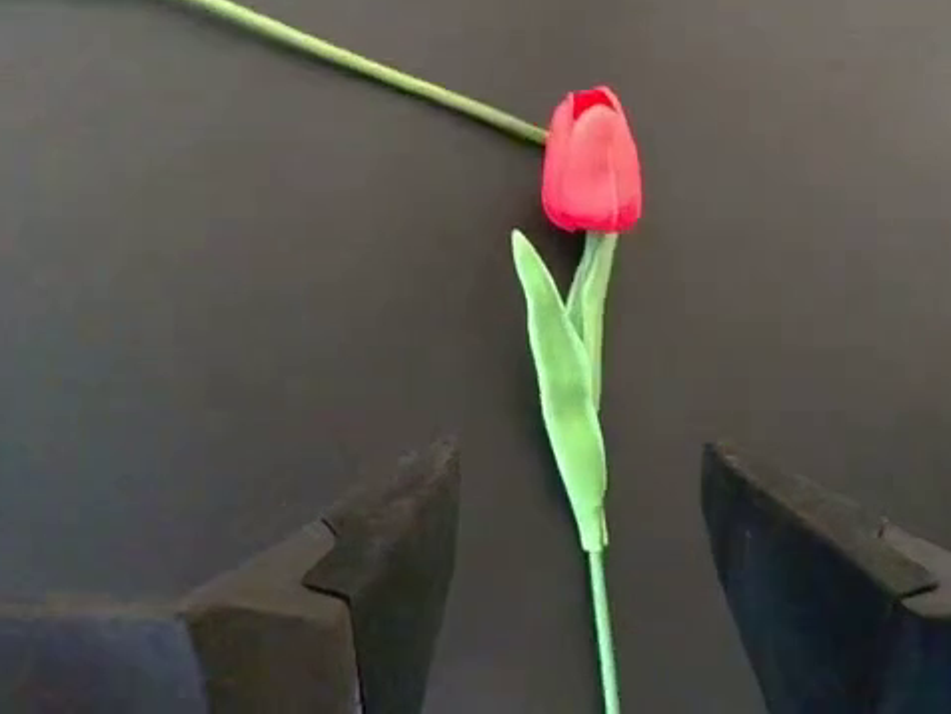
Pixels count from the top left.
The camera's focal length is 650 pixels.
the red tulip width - 0.030 m
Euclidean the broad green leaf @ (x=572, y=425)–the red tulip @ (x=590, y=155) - 0.086 m
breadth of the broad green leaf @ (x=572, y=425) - 0.016 m
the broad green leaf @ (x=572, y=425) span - 0.094 m
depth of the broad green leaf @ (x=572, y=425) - 0.206 m
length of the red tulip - 0.045 m
